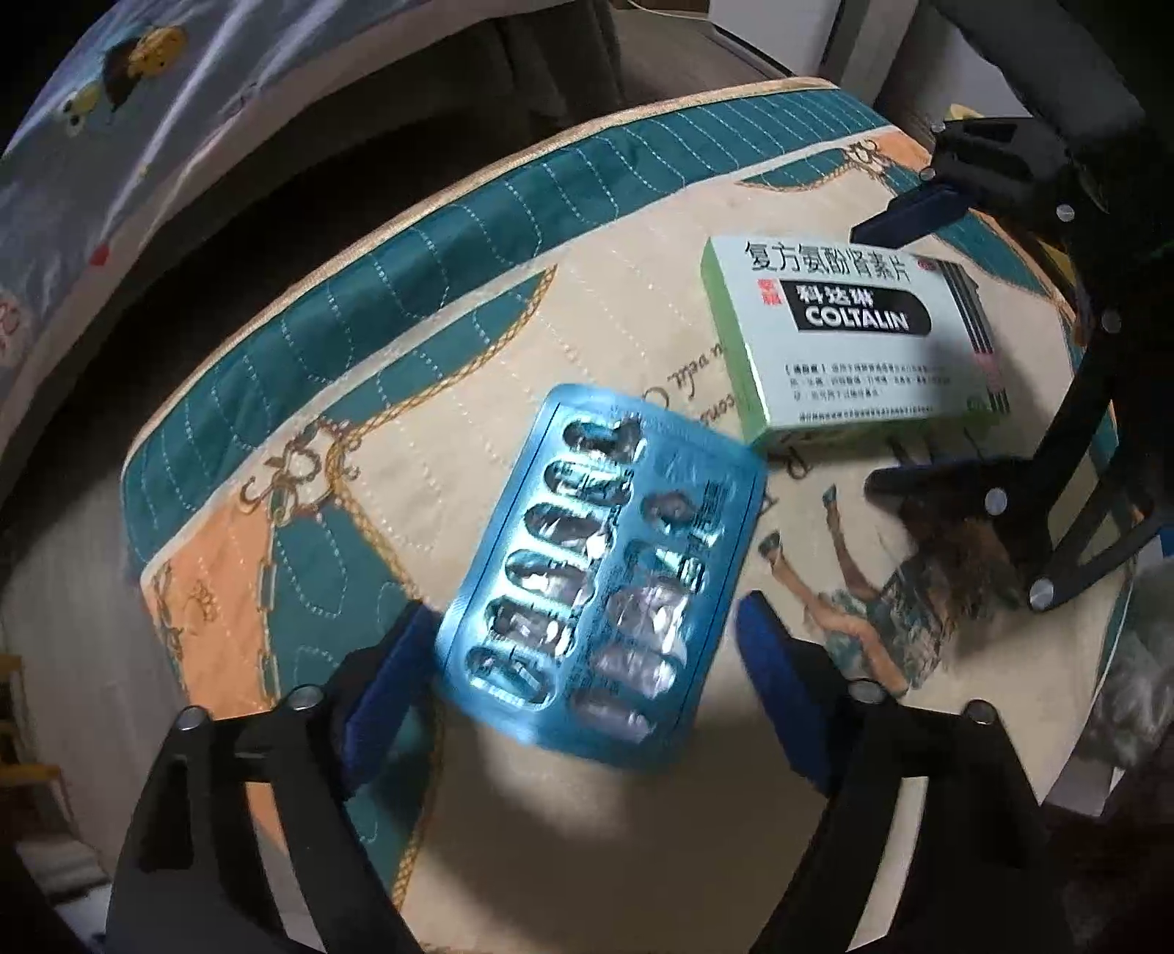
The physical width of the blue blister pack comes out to 2.7 inches.
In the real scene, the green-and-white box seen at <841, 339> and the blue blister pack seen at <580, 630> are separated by 4.5 inches, point to point.
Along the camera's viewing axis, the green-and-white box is 4.7 inches out.
